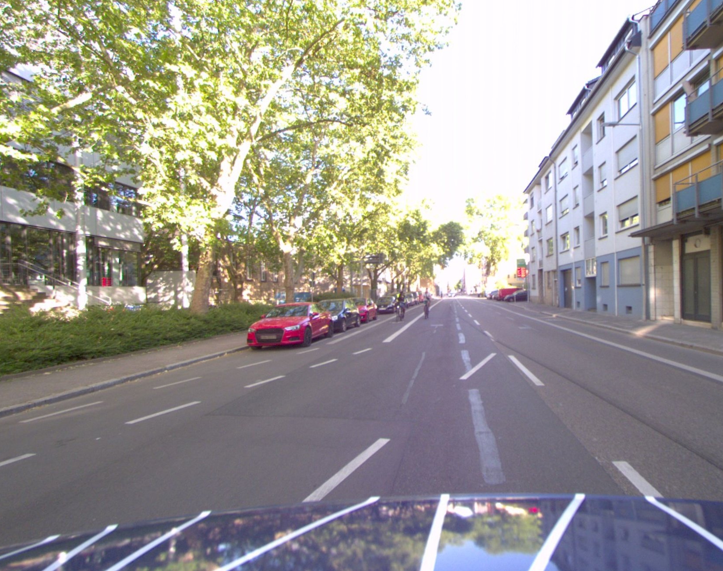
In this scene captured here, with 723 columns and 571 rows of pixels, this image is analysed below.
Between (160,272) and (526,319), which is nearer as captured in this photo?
(526,319)

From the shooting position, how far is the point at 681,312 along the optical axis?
12.7 m

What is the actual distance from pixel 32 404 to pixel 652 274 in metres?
19.1

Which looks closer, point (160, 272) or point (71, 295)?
point (71, 295)

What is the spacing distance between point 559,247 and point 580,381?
2628 centimetres

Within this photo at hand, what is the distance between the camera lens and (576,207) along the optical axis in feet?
82.9

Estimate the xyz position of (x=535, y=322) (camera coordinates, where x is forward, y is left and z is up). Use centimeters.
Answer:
(1912, -917, -190)

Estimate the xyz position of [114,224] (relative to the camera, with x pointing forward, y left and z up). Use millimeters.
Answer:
(29688, 14997, 3843)

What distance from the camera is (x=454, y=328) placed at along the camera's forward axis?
17348 mm

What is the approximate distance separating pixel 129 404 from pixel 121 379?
2299mm

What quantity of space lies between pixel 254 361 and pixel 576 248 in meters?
22.5

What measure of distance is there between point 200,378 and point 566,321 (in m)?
17.1

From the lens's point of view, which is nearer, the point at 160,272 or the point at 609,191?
the point at 609,191

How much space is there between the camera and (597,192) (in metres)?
21.0

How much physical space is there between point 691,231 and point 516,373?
10461 millimetres

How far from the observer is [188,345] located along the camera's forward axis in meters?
14.6

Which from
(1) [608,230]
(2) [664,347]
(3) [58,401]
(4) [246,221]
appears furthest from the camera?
(4) [246,221]

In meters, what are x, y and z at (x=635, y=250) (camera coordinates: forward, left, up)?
(16.30, -12.85, 1.68)

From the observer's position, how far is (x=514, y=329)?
1590cm

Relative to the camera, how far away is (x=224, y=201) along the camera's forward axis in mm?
16532

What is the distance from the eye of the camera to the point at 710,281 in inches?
441

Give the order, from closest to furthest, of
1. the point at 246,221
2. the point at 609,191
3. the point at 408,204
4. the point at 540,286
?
1. the point at 609,191
2. the point at 408,204
3. the point at 540,286
4. the point at 246,221

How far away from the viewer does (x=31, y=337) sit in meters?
11.1
